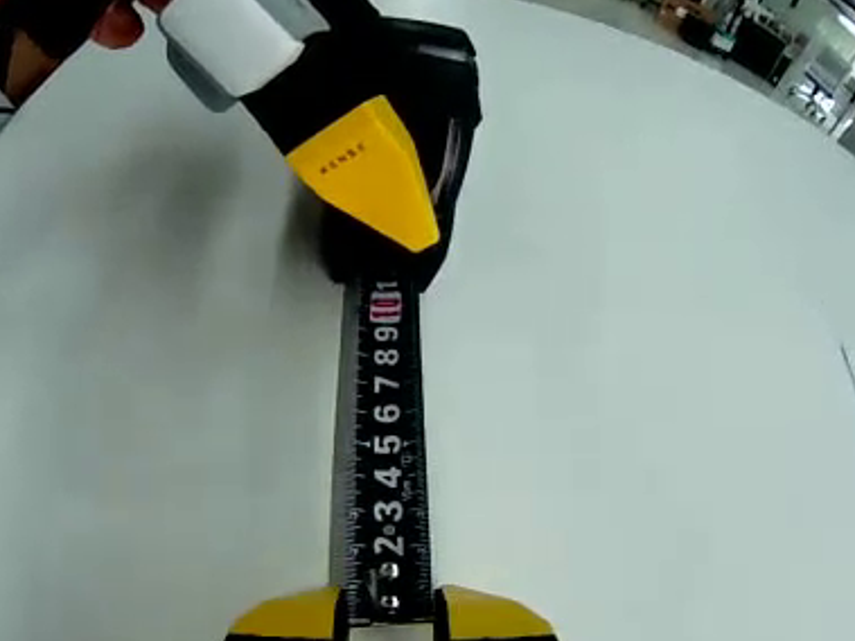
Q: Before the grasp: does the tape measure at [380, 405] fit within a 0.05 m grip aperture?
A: yes
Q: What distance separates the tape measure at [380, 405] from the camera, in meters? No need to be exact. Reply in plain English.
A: Judging by eye, the tape measure at [380, 405] is 0.15 m from the camera.
